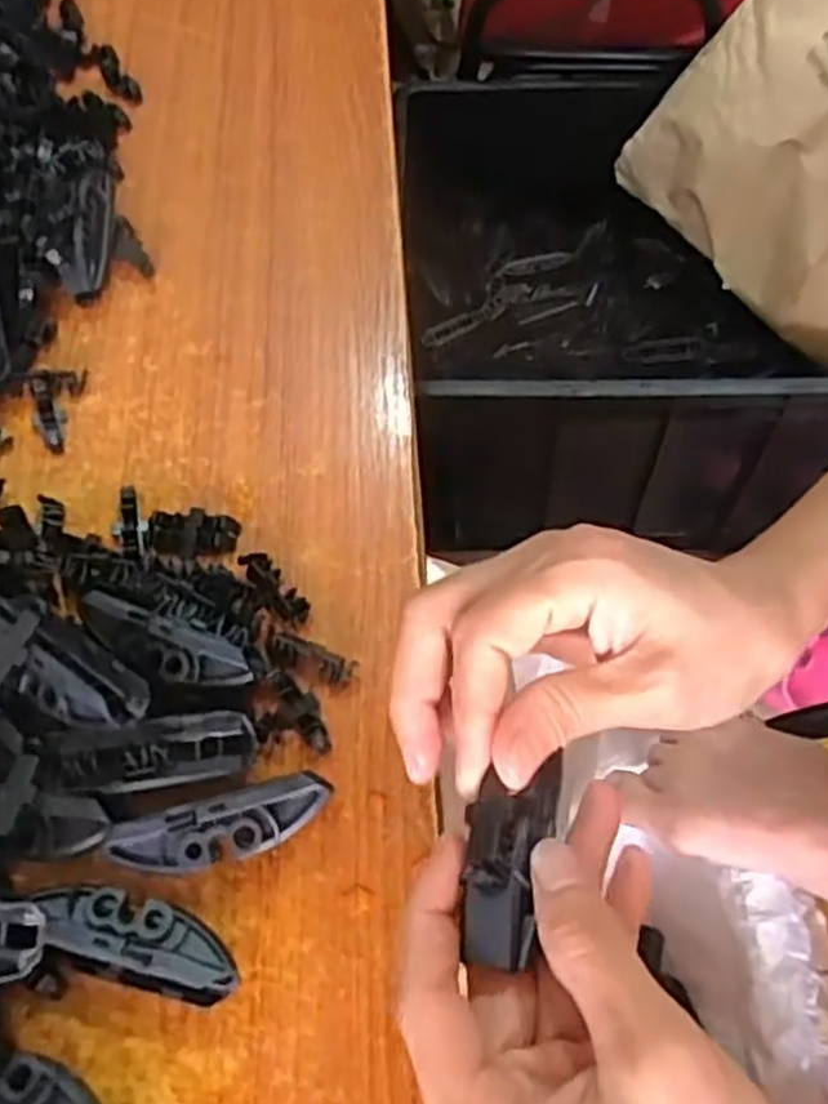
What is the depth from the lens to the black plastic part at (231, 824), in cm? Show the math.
Opposite edges: (108, 858), (330, 797)
True size across the view ≈ 7.4 cm
Size in the image = √((330 − 108)² + (858 − 797)²) = 230 px
Focal length ≈ 900 px
Distance from the camera = focal length × true size / size in the image = 900 × 7.4 / 230 = 29.0 cm
